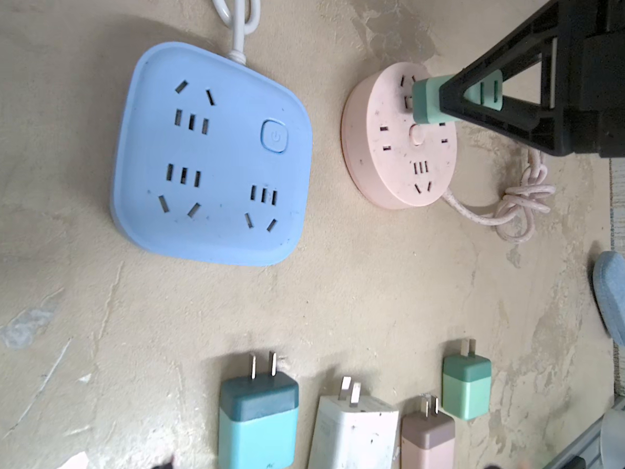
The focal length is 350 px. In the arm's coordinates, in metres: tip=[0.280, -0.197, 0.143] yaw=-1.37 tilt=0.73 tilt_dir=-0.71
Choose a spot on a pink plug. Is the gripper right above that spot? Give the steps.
Pink plug: pixel (428, 444)
Where the gripper would land: (200, 325)
Gap right in the picture ≈ 0.170 m
Gap up in the picture ≈ -0.114 m
Picture right, in the arm's axes = (cos(yaw), sin(yaw)) = (cos(-1.37), sin(-1.37)) = (0.199, -0.980)
Picture up, in the arm's axes = (-sin(yaw), cos(yaw)) = (0.980, 0.199)
Move = gap right × picture right + gap up × picture up = 0.170 × (0.199, -0.980) + (-0.114) × (0.980, 0.199) = (-0.078, -0.189) m
Goal = tip + move = (0.280, -0.197) + (-0.078, -0.189) = (0.202, -0.386) m
Length of the move = √((-0.078)² + (-0.189)²) = 0.204 m
Lined up (within 0.02 m)? 0.204 ≥ 0.02, so no
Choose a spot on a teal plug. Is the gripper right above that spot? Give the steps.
Teal plug: pixel (258, 425)
Where the gripper would land: (200, 325)
Gap right in the picture ≈ 0.024 m
Gap up in the picture ≈ -0.053 m
Picture right, in the arm's axes = (cos(yaw), sin(yaw)) = (cos(-1.37), sin(-1.37)) = (0.199, -0.980)
Picture up, in the arm's axes = (-sin(yaw), cos(yaw)) = (0.980, 0.199)
Move = gap right × picture right + gap up × picture up = 0.024 × (0.199, -0.980) + (-0.053) × (0.980, 0.199) = (-0.047, -0.034) m
Goal = tip + move = (0.280, -0.197) + (-0.047, -0.034) = (0.233, -0.231) m
Length of the move = √((-0.047)² + (-0.034)²) = 0.058 m
Lined up (within 0.02 m)? 0.058 ≥ 0.02, so no
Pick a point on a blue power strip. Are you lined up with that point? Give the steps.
Blue power strip: pixel (215, 154)
Where the gripper would land: (200, 325)
Gap right in the picture ≈ 0.000 m
Gap up in the picture ≈ 0.084 m
Picture right, in the arm's axes = (cos(yaw), sin(yaw)) = (cos(-1.37), sin(-1.37)) = (0.199, -0.980)
Picture up, in the arm's axes = (-sin(yaw), cos(yaw)) = (0.980, 0.199)
Move = gap right × picture right + gap up × picture up = 0.000 × (0.199, -0.980) + 0.084 × (0.980, 0.199) = (0.082, 0.017) m
Goal = tip + move = (0.280, -0.197) + (0.082, 0.017) = (0.362, -0.180) m
Length of the move = √(0.082² + 0.017²) = 0.084 m
Lined up (within 0.02 m)? 0.084 ≥ 0.02, so no
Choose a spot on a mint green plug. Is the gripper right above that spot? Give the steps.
Mint green plug: pixel (425, 103)
Where the gripper would land: (200, 325)
Gap right in the picture ≈ 0.147 m
Gap up in the picture ≈ 0.132 m
Picture right, in the arm's axes = (cos(yaw), sin(yaw)) = (cos(-1.37), sin(-1.37)) = (0.199, -0.980)
Picture up, in the arm's axes = (-sin(yaw), cos(yaw)) = (0.980, 0.199)
Move = gap right × picture right + gap up × picture up = 0.147 × (0.199, -0.980) + 0.132 × (0.980, 0.199) = (0.159, -0.118) m
Goal = tip + move = (0.280, -0.197) + (0.159, -0.118) = (0.439, -0.315) m
Length of the move = √(0.159² + (-0.118)²) = 0.198 m
Lined up (within 0.02 m)? 0.198 ≥ 0.02, so no
